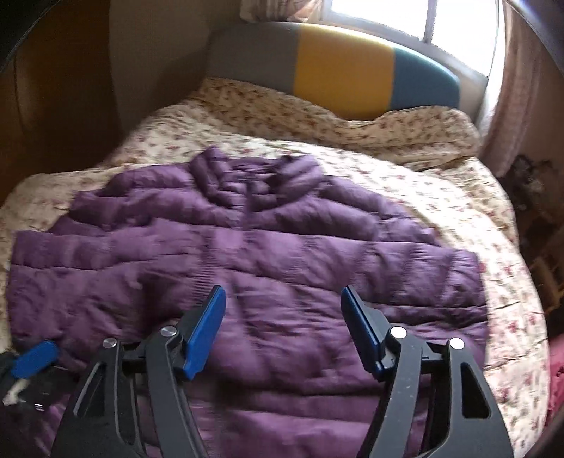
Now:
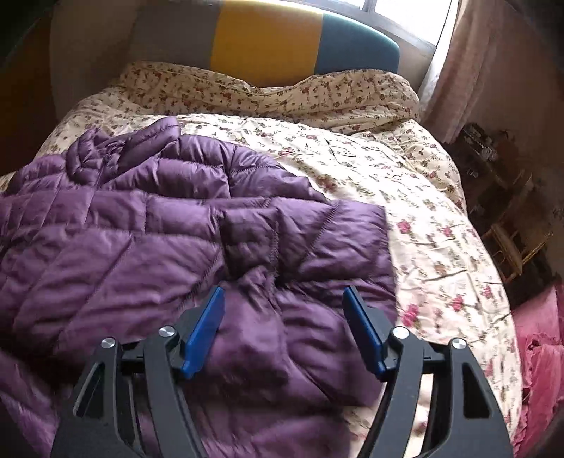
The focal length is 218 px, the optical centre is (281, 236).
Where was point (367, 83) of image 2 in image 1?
[434, 120]
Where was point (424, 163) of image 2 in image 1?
[484, 201]
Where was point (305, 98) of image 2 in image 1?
[383, 133]
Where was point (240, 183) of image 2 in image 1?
[391, 229]
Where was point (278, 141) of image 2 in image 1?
[375, 180]
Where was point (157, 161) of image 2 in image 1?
[318, 200]
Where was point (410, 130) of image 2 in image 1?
[472, 168]
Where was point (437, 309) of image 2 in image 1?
[501, 330]
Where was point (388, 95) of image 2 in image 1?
[453, 132]
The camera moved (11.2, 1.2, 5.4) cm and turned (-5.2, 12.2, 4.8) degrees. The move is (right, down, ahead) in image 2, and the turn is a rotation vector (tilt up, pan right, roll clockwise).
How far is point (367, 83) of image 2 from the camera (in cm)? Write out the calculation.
In image 1: (434, 120)
Lens distortion: too large to triangulate
Depth ~ 64.6 cm
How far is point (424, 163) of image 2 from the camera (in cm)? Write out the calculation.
In image 1: (484, 201)
Lens distortion: too large to triangulate
Depth ~ 56.5 cm
